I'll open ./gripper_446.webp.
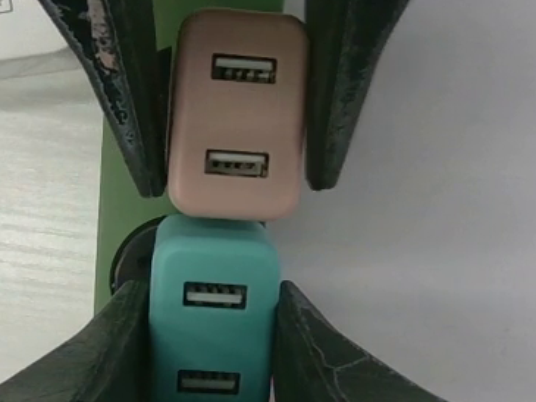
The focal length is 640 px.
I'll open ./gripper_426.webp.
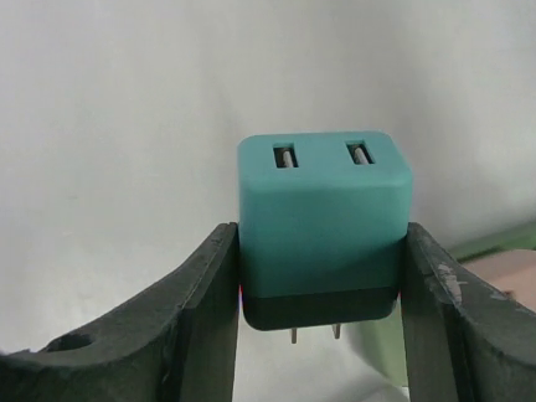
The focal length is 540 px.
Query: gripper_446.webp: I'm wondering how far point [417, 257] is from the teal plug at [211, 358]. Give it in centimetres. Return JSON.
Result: {"estimate_cm": 10.3}
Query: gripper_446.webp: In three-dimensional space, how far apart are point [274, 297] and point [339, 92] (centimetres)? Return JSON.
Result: {"estimate_cm": 4.2}
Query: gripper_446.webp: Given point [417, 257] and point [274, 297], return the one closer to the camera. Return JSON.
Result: {"estimate": "point [274, 297]"}
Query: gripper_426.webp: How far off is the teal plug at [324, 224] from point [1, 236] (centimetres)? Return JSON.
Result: {"estimate_cm": 16.8}
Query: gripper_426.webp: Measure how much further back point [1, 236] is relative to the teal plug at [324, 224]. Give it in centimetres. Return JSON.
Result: {"estimate_cm": 11.5}
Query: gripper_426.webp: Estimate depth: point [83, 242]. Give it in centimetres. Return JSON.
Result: {"estimate_cm": 23.9}
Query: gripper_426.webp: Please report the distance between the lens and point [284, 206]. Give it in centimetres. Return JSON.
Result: {"estimate_cm": 12.0}
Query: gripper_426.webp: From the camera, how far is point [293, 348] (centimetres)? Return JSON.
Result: {"estimate_cm": 24.6}
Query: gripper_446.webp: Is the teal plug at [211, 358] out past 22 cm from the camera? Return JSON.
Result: {"estimate": false}
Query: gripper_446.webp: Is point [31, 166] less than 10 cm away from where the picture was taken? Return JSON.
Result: {"estimate": false}
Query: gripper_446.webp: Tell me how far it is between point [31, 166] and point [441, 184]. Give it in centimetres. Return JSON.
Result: {"estimate_cm": 12.8}
